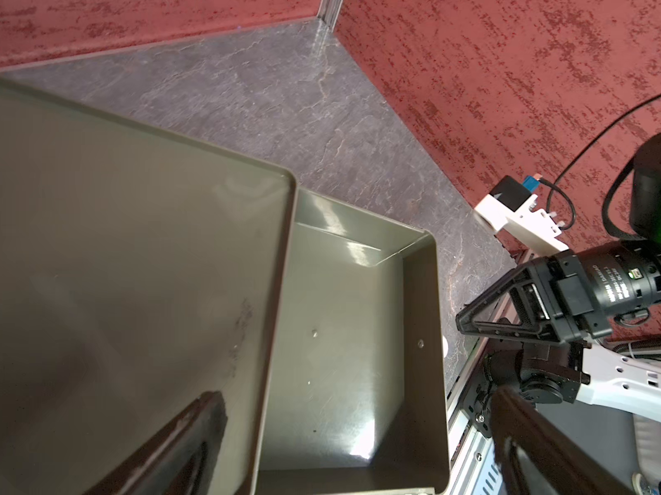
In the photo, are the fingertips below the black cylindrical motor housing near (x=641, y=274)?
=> yes
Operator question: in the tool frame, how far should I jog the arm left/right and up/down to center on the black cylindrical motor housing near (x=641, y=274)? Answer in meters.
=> right: 0.224 m / down: 0.029 m
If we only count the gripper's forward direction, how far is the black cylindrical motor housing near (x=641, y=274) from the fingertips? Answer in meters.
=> 0.123 m
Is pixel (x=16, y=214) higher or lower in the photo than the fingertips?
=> higher
